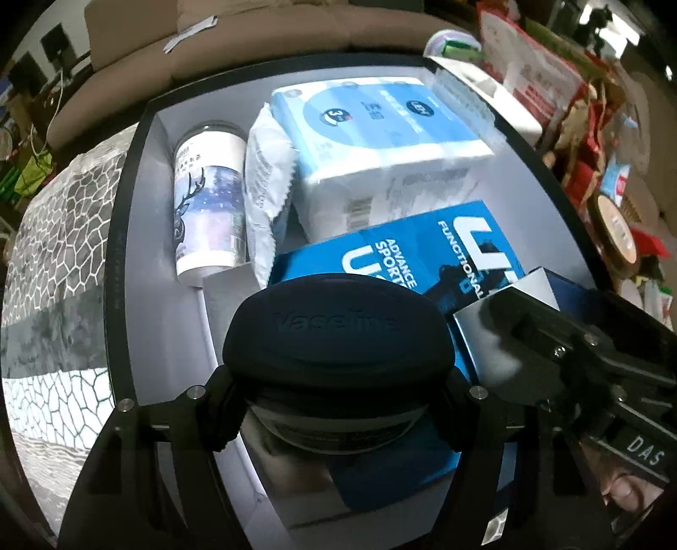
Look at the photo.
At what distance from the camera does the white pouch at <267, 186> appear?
Roughly 10.6 centimeters.
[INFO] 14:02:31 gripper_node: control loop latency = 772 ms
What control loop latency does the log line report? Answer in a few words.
772 ms
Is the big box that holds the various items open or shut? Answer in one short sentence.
The big box is open at the top.
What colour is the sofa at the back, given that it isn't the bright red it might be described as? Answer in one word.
Brown
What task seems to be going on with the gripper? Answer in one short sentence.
The gripper is holding a dark-lidded jar over a box of items, either packing it or taking it out.
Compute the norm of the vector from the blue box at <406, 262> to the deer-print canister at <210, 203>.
13.9 centimeters
